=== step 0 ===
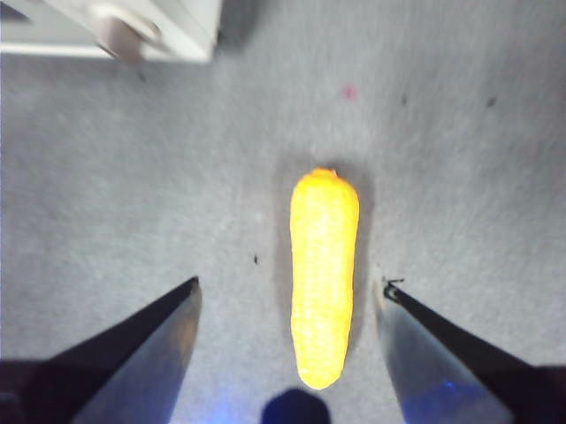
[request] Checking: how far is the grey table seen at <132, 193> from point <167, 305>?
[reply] 22.2 cm.
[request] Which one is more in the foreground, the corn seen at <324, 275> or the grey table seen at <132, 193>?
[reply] The corn.
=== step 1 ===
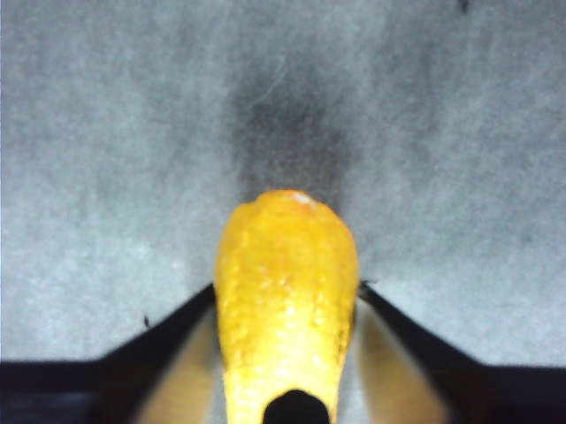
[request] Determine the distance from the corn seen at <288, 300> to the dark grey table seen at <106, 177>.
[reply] 8.4 cm.
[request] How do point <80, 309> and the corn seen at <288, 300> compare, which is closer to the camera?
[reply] The corn seen at <288, 300>.
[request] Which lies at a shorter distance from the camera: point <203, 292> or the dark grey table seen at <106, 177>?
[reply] Point <203, 292>.
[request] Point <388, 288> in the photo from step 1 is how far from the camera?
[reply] 14.8 cm.
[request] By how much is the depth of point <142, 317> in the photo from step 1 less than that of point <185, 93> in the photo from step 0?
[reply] 13.9 cm.
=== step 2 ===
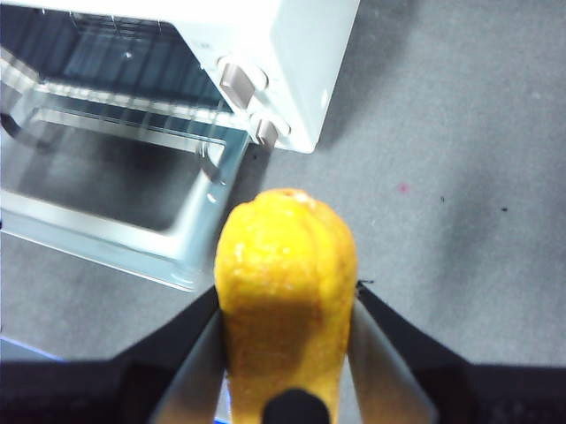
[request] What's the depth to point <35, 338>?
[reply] 42.4 cm.
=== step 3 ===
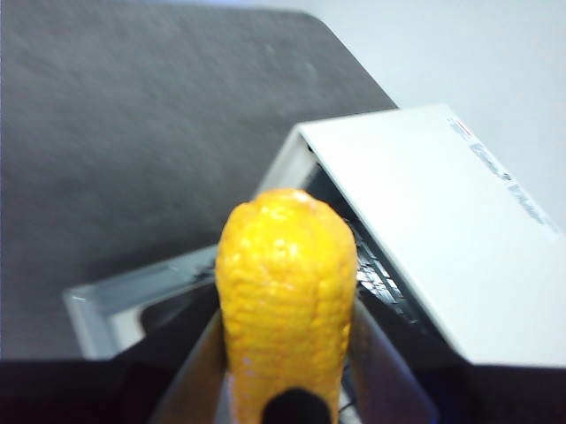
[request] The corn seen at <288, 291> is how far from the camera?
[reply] 9.2 cm.
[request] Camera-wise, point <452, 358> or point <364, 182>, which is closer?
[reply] Point <452, 358>.
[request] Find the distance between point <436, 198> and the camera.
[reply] 31.4 cm.
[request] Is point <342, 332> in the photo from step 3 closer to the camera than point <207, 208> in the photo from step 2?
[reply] Yes.
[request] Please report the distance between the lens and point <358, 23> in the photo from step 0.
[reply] 27.5 cm.
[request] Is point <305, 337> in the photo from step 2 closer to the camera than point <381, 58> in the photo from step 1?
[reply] Yes.
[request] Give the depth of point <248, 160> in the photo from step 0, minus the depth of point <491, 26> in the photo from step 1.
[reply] 17.2 cm.
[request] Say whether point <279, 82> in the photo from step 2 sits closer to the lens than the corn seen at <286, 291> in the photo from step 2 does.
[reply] No.
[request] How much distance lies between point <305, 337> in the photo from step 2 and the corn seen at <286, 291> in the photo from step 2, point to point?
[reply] 1.4 cm.
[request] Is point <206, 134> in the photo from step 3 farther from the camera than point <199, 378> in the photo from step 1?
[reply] Yes.
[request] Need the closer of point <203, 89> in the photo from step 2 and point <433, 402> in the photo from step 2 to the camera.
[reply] Point <433, 402> in the photo from step 2.
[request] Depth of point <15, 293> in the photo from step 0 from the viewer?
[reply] 32.4 cm.
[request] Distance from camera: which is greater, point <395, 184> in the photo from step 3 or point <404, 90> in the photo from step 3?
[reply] Point <404, 90> in the photo from step 3.
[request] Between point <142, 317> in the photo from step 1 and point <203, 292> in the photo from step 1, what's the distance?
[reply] 6.0 cm.
